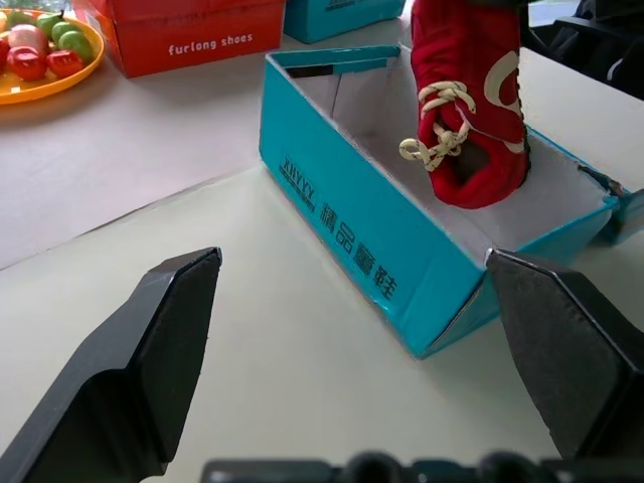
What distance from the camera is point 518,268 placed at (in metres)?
0.090

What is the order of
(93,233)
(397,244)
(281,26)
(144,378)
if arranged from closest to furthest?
(144,378) < (397,244) < (93,233) < (281,26)

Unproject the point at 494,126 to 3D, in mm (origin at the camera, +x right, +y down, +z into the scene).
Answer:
(104, -71, 236)

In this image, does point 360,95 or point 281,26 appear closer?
point 360,95

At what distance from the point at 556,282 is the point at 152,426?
0.078m

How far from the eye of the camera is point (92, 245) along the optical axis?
0.924 feet

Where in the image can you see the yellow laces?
[440, 144]

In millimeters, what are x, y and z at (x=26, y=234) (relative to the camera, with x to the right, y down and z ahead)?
(-211, -6, 281)

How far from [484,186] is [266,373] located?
0.568 feet

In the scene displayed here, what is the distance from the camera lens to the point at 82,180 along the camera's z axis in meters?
0.324

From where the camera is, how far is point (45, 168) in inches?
12.92

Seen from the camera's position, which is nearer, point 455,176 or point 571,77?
point 455,176

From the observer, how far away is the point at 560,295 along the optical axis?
75mm

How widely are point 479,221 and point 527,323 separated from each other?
25.4 cm

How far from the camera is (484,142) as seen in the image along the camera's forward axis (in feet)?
0.782

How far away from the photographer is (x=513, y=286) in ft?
0.301

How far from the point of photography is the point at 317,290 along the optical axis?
275 mm

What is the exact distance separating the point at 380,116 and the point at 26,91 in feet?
1.105
